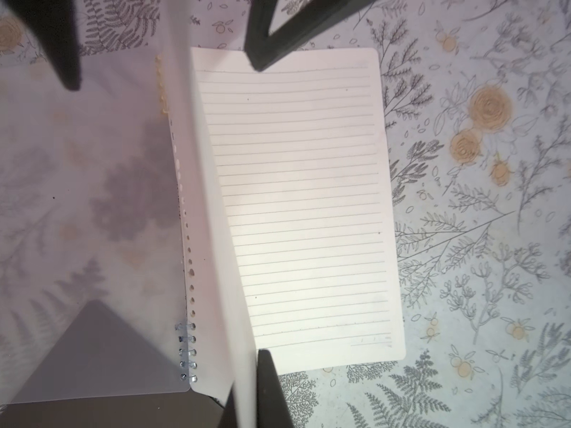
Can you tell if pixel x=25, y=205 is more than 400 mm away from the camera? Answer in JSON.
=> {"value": false}
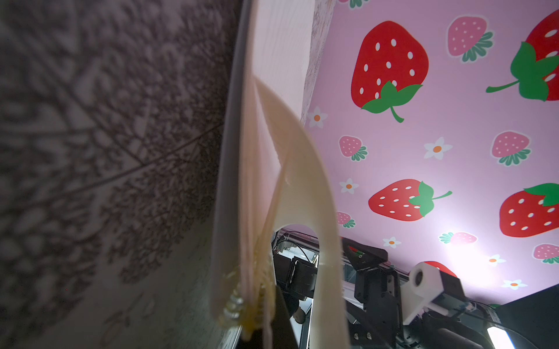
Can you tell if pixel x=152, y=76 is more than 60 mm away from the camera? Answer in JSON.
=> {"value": false}
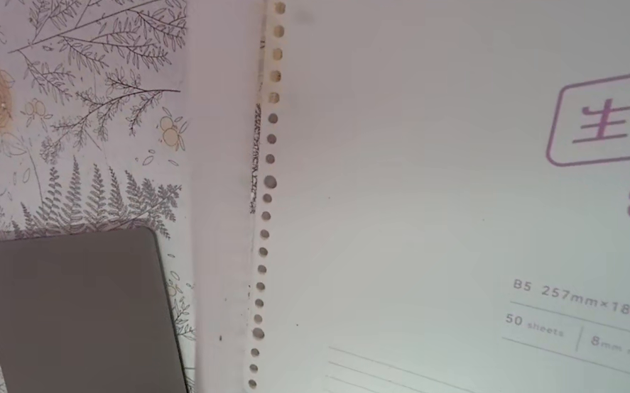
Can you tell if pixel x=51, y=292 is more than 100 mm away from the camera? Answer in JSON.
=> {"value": true}
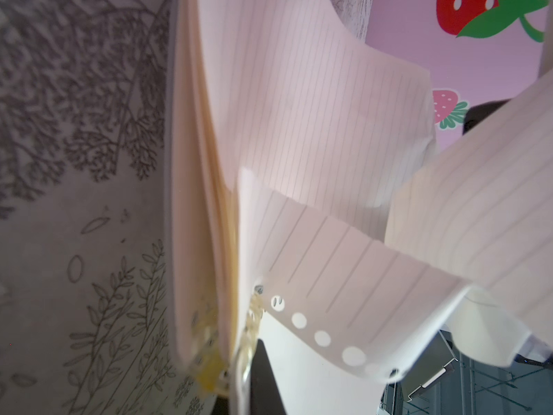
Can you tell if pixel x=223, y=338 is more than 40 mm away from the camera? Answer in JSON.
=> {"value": true}
